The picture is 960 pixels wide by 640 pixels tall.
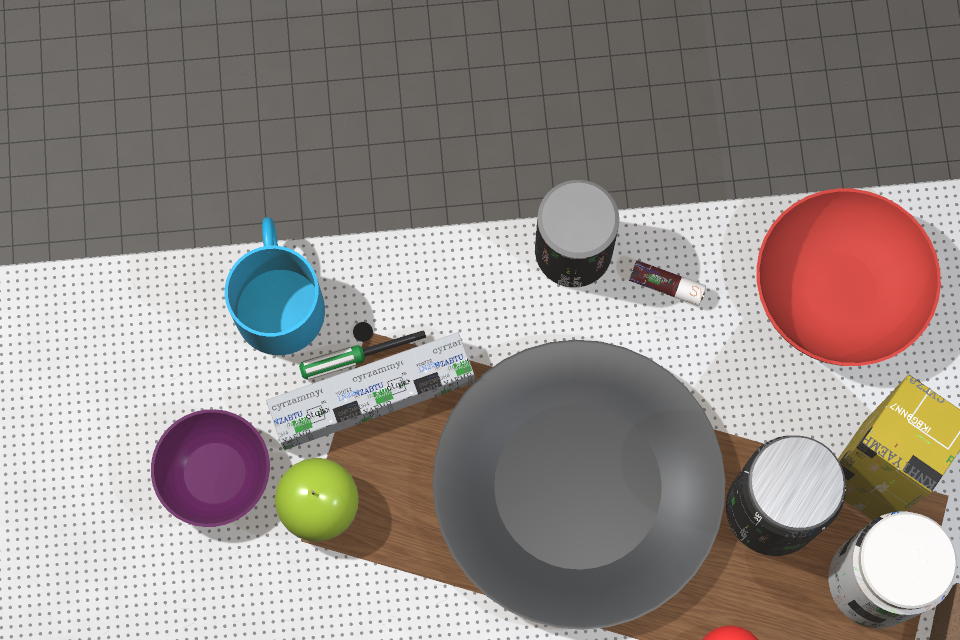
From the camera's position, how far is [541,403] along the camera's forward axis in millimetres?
1849

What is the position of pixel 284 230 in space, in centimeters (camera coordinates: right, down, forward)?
(-27.2, -12.4, 275.6)

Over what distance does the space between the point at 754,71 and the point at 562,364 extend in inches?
42.76

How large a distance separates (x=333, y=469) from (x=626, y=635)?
12.07 inches

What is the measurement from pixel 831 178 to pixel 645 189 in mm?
261

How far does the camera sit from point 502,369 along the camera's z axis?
1.840 meters

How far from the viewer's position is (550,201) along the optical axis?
1789 millimetres

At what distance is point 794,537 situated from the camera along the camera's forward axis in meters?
1.694

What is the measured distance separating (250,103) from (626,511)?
3.875 feet

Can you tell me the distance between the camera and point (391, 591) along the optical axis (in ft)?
5.952

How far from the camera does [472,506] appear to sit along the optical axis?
71.70 inches

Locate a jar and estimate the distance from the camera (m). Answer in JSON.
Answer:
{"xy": [893, 570], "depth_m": 1.666}

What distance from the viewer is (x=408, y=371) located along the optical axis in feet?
5.988

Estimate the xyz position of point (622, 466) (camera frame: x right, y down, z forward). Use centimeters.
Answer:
(13.2, 13.6, 183.7)

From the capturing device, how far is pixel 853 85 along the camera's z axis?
2805 mm
